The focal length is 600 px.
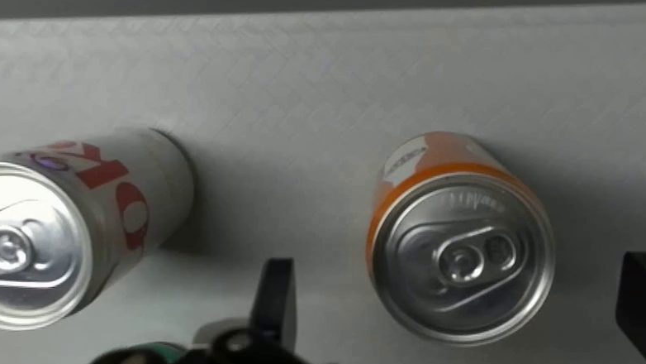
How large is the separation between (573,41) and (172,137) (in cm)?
18.4

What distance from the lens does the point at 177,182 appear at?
26.4 cm

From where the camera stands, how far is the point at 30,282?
0.191m

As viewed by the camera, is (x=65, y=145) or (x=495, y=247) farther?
(x=65, y=145)

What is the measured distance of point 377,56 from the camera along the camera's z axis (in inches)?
10.57

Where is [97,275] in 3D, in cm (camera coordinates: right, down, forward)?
(-7.1, 3.0, 19.2)

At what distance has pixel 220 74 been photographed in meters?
0.278

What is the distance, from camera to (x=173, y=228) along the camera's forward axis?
26.8 centimetres

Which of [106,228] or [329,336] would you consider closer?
[106,228]

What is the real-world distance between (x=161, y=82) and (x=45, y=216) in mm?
111

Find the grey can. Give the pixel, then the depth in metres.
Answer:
(59, 234), 0.187 metres

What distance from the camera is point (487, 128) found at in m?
0.269

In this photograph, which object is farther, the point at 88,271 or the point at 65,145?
the point at 65,145

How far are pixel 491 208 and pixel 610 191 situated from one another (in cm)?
12.7

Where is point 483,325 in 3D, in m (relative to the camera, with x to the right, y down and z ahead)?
(0.048, 0.043, 0.178)

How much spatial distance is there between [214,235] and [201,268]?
0.060 feet

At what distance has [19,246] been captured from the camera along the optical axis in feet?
0.617

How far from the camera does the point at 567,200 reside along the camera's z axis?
0.887 feet
